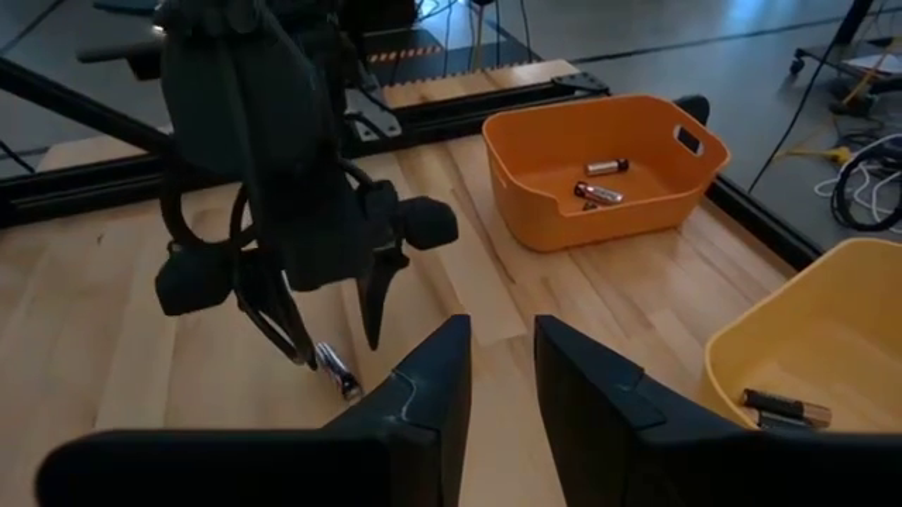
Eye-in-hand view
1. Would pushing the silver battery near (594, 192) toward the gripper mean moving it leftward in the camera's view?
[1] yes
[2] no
1
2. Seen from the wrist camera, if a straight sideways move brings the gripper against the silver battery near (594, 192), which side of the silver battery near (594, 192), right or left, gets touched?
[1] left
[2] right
1
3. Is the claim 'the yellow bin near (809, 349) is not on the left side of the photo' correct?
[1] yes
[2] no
1
